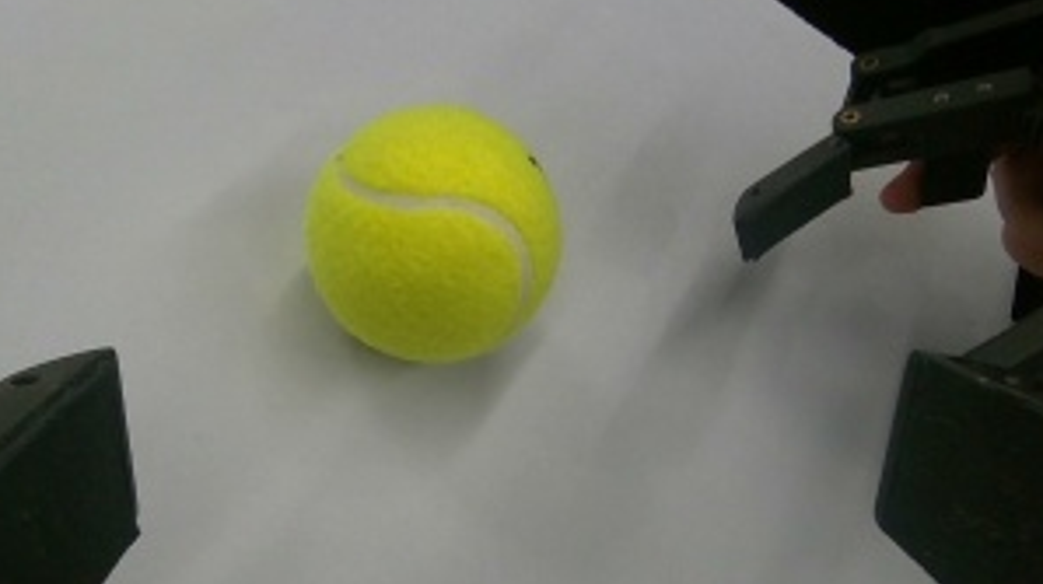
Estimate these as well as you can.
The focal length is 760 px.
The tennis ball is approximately 6.2 cm in width.
